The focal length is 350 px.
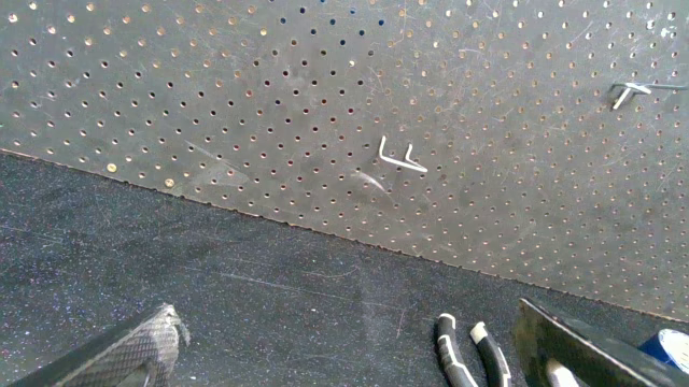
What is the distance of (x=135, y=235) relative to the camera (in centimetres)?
28.3

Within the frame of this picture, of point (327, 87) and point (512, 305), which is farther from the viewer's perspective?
point (512, 305)

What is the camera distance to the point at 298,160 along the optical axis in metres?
0.33

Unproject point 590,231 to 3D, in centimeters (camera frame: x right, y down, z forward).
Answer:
(29.0, 4.2, 39.5)

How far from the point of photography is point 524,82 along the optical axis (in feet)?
1.05

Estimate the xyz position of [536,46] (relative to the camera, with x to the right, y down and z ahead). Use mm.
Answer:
(178, -132, 308)

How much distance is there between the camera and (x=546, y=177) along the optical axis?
0.36 metres

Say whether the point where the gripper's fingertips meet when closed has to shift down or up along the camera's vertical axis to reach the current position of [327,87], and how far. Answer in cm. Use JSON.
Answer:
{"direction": "up", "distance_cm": 13.0}

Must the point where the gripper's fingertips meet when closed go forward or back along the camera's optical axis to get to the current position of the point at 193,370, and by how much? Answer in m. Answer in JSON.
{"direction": "forward", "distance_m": 0.117}

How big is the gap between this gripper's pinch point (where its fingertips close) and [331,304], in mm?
205

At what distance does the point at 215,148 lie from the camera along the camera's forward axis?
32.2 cm

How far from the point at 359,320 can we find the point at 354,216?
4.37 inches

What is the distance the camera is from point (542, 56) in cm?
31.2

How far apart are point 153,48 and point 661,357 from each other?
52.7cm

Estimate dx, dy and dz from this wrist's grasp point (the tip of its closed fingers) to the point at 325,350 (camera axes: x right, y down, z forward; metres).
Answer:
(-0.009, 0.080, 0.160)

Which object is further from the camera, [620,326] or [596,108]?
[620,326]

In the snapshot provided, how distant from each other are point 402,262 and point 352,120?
0.16m

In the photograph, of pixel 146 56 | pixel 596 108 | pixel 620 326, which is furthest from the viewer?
pixel 620 326

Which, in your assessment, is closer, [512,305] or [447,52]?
[447,52]

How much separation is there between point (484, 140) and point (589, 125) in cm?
10.6

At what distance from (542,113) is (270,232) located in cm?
28.6

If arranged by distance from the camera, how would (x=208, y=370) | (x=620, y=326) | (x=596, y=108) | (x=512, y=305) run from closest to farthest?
(x=208, y=370), (x=596, y=108), (x=512, y=305), (x=620, y=326)

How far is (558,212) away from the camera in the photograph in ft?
1.25

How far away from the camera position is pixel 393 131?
0.33 meters

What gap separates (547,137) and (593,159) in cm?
6.3

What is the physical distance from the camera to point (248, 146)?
324 mm

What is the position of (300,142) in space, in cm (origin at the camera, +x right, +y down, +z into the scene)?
(-3.4, -4.9, 32.6)
